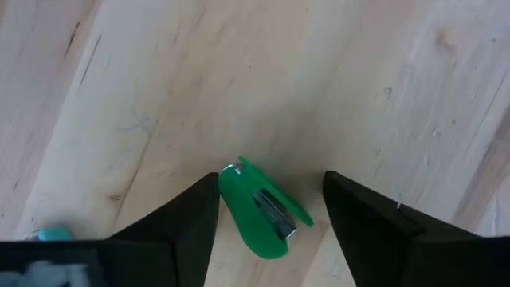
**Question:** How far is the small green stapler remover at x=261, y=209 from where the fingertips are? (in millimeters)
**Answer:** 16 mm.

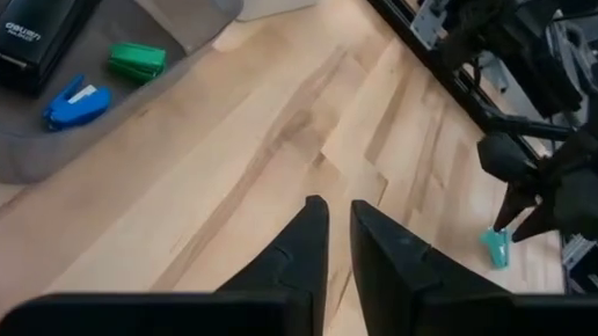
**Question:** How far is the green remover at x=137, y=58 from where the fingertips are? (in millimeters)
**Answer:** 244 mm.

